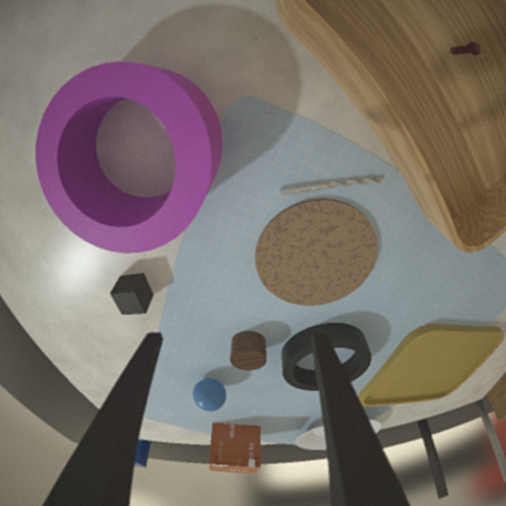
How far left or right of the fingertips is the coaster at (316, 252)? Measure in cm. Answer: right: 5.5 cm
I need to line up with the drill bit. How far sideways? Measure in cm. Answer: right: 5.7 cm
How far does the hand have to reach forward to get level with the bolt? Measure in cm. Answer: 9.9 cm
What forward distance along the gripper's pointing direction separates the fingertips from the point at (435, 126)? Measure in cm. Answer: 10.8 cm
Measure how far the cylinder is from the gripper's fingertips. Measure in cm. Answer: 15.5 cm
On which side, left or right, of the fingers is the tray seen at (440, 85)? Answer: right
Which direction, left or right, aligns the end effector with the bolt? Answer: right
Robot, is the roll of tape seen at (338, 338) under 40 cm from your finger tips? Yes or no? Answer: yes
